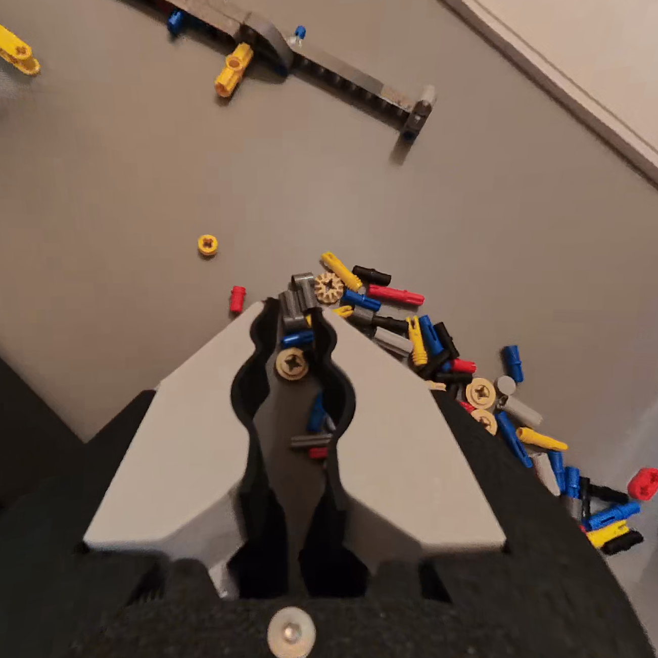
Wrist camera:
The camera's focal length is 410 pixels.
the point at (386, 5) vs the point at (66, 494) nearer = The point at (66, 494).
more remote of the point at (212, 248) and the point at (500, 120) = The point at (500, 120).
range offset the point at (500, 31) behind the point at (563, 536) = 15.3 centimetres.
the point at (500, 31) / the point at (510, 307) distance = 14.1 centimetres.
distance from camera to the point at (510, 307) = 18.6 centimetres.
